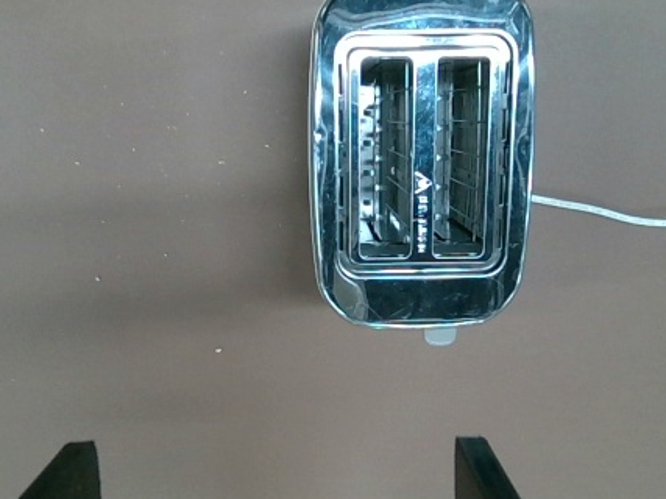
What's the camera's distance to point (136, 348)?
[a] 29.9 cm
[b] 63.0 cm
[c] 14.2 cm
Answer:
b
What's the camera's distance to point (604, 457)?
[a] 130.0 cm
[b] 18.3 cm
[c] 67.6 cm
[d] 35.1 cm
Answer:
c
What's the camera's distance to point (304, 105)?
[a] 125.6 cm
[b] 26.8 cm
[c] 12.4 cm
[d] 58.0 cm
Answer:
d
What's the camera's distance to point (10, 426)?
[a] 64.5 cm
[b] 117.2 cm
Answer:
a
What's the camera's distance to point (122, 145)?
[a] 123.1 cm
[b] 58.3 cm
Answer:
b
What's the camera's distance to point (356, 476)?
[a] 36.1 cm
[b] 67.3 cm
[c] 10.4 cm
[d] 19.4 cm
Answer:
b
